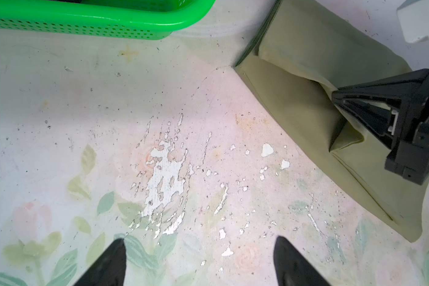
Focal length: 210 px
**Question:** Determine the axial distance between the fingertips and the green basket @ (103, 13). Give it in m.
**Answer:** 0.134 metres.

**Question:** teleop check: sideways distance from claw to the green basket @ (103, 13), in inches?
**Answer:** 3.1 inches to the left.

